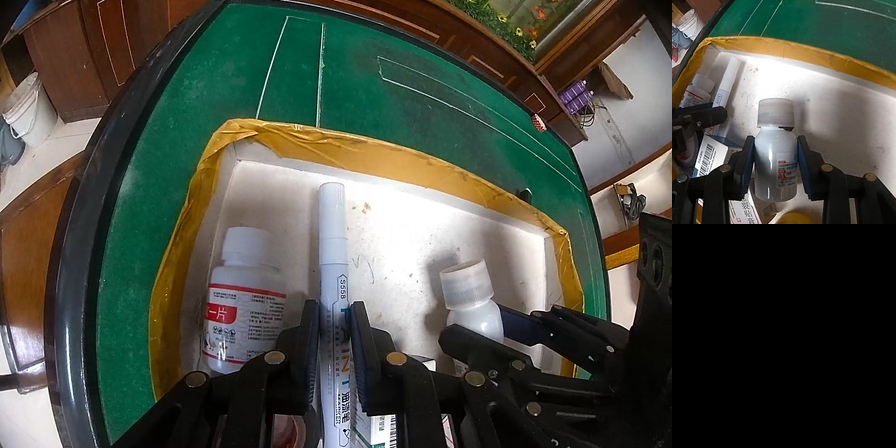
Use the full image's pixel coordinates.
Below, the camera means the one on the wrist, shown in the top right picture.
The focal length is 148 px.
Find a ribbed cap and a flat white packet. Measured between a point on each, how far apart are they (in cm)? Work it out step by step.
Ribbed cap: pixel (776, 113), depth ≈ 10.5 cm
Flat white packet: pixel (746, 216), depth ≈ 9.3 cm
Offset in the image plane ≈ 9.0 cm
Depth offset = 10.5 - 9.3 = 1.2 cm
Distance = sqrt(offset in the image plane^2 + depth offset^2) = sqrt(9.0^2 + 1.2^2) = 9.1 cm
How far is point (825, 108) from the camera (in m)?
0.131
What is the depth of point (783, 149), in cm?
9.6
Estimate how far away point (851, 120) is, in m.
0.119
